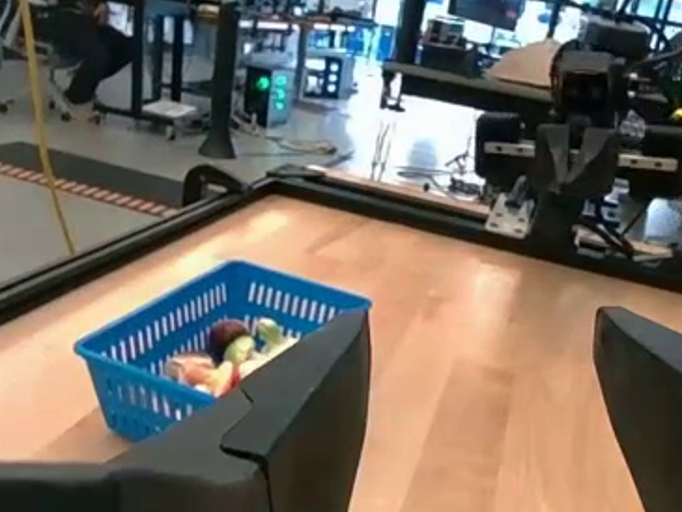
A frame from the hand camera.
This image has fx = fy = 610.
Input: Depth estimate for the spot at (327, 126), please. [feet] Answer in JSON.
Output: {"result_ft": 15.7}
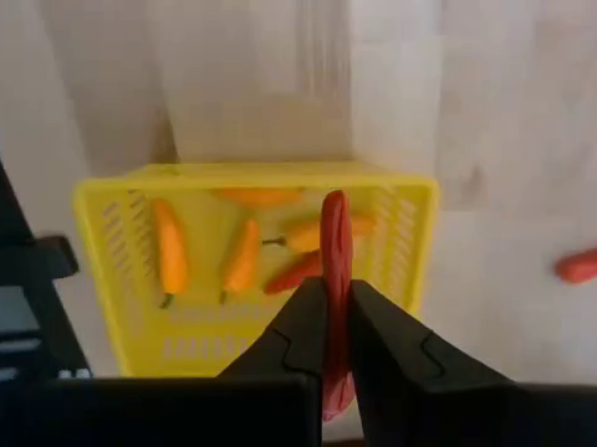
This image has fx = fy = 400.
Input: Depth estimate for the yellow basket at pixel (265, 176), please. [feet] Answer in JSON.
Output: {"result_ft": 0.5}
